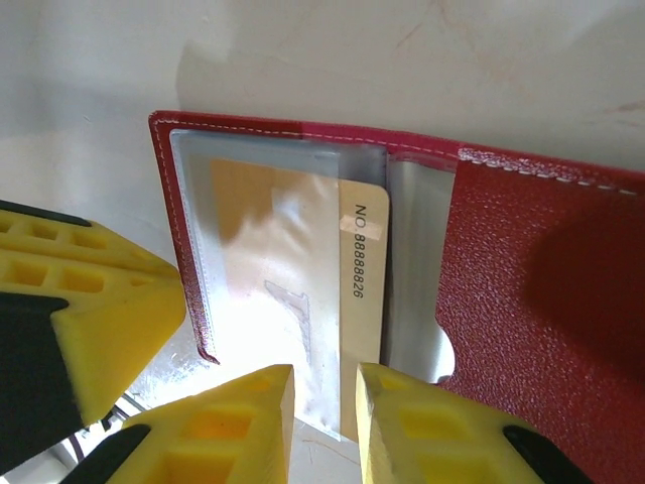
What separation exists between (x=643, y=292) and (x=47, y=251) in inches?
5.42

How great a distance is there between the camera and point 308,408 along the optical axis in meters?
0.14

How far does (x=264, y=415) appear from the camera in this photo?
67 mm

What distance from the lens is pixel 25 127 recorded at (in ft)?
0.65

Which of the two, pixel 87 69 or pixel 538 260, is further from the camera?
pixel 87 69

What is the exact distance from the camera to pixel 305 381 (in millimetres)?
129

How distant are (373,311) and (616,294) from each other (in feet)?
0.17

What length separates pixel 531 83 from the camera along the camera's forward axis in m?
0.07

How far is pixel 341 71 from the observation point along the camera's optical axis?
0.09 metres

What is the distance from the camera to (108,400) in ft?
0.33

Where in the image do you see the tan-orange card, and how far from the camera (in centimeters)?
(365, 292), 10.1 centimeters

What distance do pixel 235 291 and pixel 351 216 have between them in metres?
0.06

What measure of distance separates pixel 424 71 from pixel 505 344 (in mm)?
62

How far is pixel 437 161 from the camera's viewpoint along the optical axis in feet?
0.27

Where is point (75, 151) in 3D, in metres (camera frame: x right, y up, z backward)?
(-0.111, 0.041, -0.178)

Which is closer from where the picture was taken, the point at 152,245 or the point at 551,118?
the point at 551,118

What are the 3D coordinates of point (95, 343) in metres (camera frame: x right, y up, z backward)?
(-0.054, -0.024, -0.094)

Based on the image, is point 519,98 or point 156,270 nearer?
point 519,98
